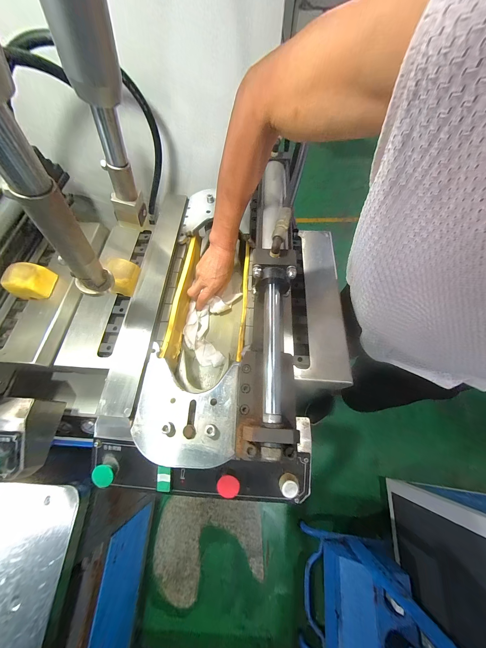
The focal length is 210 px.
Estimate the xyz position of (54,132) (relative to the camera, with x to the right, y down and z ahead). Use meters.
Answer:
(-0.437, -0.446, 0.488)

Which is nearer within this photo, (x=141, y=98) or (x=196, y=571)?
(x=141, y=98)

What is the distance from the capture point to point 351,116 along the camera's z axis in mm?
192

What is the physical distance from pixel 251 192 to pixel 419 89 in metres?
0.256

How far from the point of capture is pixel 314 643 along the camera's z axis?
2.388ft

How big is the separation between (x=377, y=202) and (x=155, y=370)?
376mm

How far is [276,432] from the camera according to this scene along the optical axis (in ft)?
0.819

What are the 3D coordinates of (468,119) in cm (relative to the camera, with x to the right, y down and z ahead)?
(13.8, -12.5, 12.9)

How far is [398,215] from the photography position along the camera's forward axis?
0.696 feet

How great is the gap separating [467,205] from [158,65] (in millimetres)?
564

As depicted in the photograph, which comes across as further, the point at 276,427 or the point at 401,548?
the point at 401,548

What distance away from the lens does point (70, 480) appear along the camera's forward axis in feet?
1.735

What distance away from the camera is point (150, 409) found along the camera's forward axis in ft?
1.080

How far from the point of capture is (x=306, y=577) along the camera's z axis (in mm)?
797

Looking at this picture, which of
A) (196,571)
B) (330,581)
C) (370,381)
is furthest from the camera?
(196,571)

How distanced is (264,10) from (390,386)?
2.689 feet

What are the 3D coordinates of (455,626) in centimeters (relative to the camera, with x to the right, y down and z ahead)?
(60.1, 85.6, 59.5)

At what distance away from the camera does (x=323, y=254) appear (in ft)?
1.558

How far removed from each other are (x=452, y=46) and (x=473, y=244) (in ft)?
0.406

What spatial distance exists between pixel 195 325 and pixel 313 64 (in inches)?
16.20

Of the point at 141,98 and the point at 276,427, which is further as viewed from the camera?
the point at 141,98

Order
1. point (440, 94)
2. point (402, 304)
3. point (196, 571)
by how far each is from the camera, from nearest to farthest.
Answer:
point (440, 94) → point (402, 304) → point (196, 571)

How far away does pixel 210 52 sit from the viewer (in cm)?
39.3
